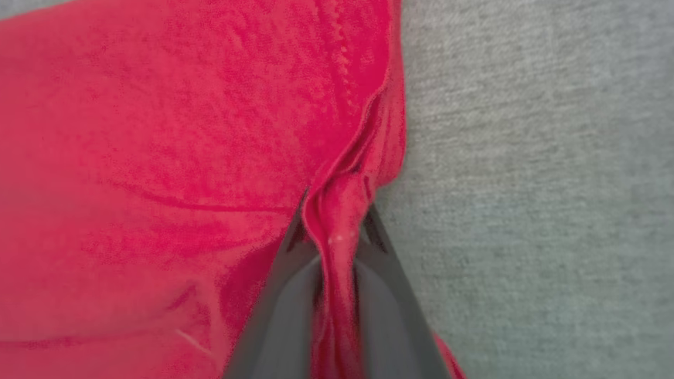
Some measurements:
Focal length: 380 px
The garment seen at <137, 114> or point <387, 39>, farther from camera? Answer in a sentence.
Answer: Looking at the garment seen at <137, 114> and point <387, 39>, the one further back is the garment seen at <137, 114>.
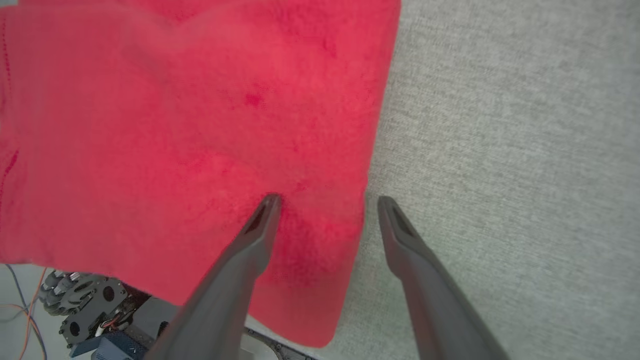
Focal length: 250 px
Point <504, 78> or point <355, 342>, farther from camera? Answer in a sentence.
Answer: Looking at point <504, 78> and point <355, 342>, the one further back is point <355, 342>.
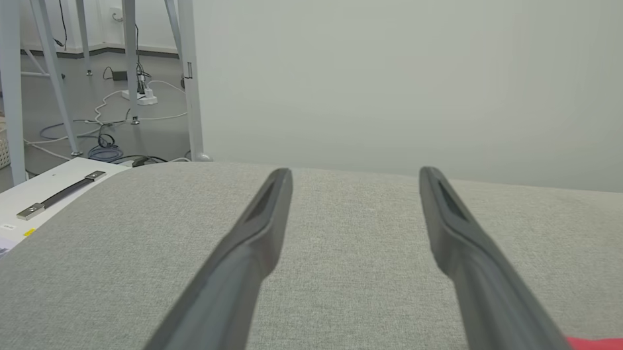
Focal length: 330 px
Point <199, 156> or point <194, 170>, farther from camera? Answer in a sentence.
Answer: Looking at point <199, 156> and point <194, 170>, the one further back is point <199, 156>.
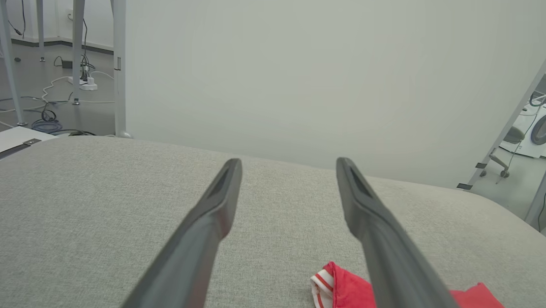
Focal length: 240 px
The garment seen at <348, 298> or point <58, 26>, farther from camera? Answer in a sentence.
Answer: Looking at the garment seen at <348, 298> and point <58, 26>, the one further back is point <58, 26>.
